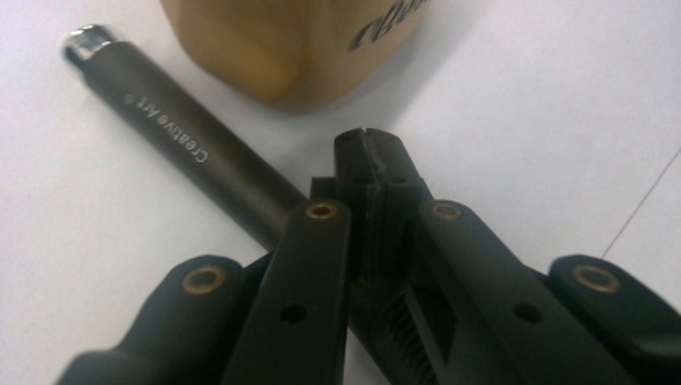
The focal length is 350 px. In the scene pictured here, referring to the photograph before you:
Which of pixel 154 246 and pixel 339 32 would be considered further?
pixel 154 246

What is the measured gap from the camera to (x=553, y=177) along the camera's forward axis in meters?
0.11

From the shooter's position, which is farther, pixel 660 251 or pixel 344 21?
pixel 660 251

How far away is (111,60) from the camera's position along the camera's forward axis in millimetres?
97

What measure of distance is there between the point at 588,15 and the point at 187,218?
15.4 cm

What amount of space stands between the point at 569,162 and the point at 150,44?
14.5 cm

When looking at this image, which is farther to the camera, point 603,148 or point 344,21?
point 603,148

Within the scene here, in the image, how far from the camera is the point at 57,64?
0.11 m

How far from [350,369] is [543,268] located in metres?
0.07

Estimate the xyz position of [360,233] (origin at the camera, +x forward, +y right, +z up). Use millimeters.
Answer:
(84, 5, -10)

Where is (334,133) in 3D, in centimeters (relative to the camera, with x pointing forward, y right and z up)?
(11.3, -0.2, 1.9)

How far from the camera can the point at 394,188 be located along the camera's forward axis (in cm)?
8.0

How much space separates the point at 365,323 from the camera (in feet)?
0.29

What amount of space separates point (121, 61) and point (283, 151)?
0.05 meters

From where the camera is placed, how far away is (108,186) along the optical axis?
0.11 meters

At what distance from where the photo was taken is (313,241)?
6.9 centimetres

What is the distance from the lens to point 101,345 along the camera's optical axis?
3.99 inches

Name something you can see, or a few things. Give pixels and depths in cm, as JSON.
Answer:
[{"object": "pen", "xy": [180, 145], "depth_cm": 9.7}]
